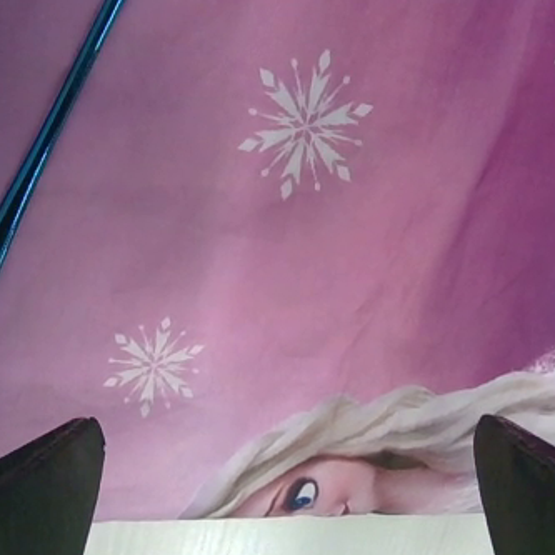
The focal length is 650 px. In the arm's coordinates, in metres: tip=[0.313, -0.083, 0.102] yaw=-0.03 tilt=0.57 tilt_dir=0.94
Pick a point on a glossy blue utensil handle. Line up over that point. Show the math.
Glossy blue utensil handle: at (25, 184)
Going straight down, the gripper lands at: (204, 314)
Gap right in the image ≈ -0.050 m
Gap up in the image ≈ 0.048 m
Image right, in the arm's axes = (cos(yaw), sin(yaw)) = (cos(-0.03), sin(-0.03)) = (1.000, -0.030)
Image up, in the arm's axes = (-sin(yaw), cos(yaw)) = (0.030, 1.000)
Move = gap right * image right + gap up * image up = -0.050 * (1.000, -0.030) + 0.048 * (0.030, 1.000) = (-0.049, 0.050) m
Goal = tip + move = (0.313, -0.083) + (-0.049, 0.050) = (0.264, -0.033) m
Distance to move = sqrt((-0.049)^2 + 0.050^2) = 0.070 m
Lined up before the move (within 0.02 m)? 0.070 >= 0.02, so no
